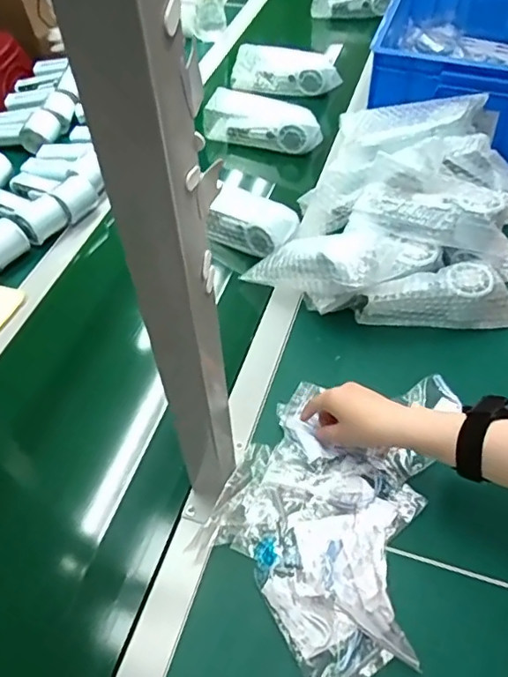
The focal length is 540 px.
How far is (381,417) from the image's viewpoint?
515mm

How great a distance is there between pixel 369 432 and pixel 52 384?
0.486m

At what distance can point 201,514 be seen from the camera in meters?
0.566

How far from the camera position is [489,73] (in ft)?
2.584

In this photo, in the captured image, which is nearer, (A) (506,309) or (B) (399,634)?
(B) (399,634)

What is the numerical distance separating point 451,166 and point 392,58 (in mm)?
215

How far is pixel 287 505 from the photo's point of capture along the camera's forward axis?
56.0cm

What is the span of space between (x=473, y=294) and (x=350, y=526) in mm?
320

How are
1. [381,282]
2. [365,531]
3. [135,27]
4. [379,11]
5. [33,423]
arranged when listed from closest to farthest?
[135,27] → [365,531] → [381,282] → [33,423] → [379,11]

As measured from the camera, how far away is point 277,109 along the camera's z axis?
3.001 feet

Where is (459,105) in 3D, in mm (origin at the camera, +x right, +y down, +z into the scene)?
(298, -338, 784)

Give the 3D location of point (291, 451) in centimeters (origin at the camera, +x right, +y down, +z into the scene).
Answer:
(4.0, 12.2, 58.4)

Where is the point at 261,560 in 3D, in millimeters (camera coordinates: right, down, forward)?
(7, 218, 531)

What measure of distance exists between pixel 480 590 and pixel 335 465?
0.176 metres

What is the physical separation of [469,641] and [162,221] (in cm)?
47.9

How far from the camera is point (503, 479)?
449 millimetres

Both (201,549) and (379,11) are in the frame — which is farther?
(379,11)

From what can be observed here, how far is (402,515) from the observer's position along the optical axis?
554 mm

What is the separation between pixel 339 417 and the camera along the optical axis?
1.785ft

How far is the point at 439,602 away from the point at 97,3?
548 millimetres

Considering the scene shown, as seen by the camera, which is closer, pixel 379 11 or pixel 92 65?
pixel 92 65

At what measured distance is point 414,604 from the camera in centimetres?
52.1

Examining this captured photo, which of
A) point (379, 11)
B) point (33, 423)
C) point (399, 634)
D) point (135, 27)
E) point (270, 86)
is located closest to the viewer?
point (135, 27)
